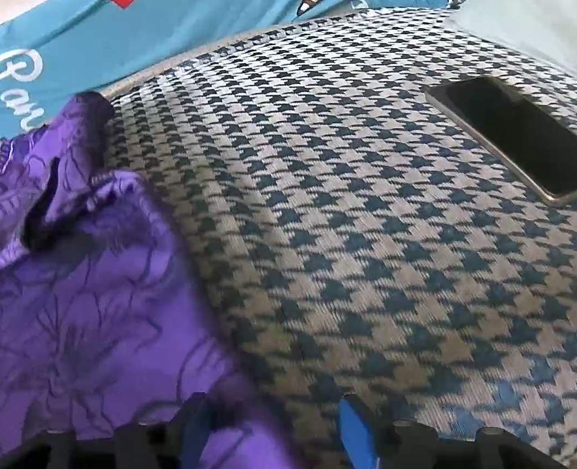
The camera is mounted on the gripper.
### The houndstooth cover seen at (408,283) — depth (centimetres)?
~19.8 cm

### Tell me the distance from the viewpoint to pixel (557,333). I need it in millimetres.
~162 mm

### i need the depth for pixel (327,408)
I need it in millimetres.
~159 mm

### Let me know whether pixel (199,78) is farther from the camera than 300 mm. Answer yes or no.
yes

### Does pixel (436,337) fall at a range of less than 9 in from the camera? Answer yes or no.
yes

